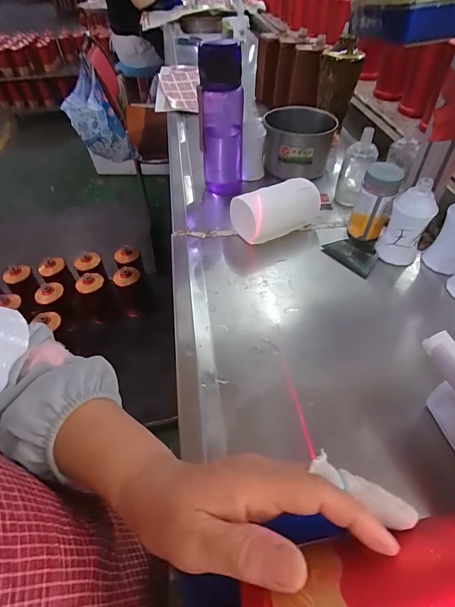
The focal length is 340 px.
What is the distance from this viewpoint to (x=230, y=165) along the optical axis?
0.63 meters

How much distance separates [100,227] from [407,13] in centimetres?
158.6

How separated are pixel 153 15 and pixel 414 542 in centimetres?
213.8

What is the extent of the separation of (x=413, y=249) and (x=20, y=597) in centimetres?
54.0

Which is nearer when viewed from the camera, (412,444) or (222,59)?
(412,444)

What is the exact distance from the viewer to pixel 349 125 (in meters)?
0.83

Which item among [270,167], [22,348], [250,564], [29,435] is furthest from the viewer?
[270,167]

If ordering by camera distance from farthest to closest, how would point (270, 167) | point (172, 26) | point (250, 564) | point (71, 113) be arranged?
point (172, 26) > point (71, 113) > point (270, 167) > point (250, 564)

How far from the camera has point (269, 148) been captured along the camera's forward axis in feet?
2.16

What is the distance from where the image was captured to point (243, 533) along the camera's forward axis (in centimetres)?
17.1

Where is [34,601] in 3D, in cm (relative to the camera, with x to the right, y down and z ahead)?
(-9.6, 14.8, 17.2)

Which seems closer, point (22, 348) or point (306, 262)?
point (22, 348)

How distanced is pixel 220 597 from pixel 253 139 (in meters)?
0.62

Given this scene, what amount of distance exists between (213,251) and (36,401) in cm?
33.4

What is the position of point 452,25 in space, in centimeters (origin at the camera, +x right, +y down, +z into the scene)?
(21.2, -26.2, 32.5)

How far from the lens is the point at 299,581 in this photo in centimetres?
15.4

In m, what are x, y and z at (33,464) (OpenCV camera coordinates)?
(-0.149, 0.123, 0.264)

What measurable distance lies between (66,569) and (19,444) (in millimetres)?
99

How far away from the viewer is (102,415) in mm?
264

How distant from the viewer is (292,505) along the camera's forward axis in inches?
7.08

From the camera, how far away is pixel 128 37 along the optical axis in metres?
1.88

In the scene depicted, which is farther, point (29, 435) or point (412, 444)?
point (412, 444)

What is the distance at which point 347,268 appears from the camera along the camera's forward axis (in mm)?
494
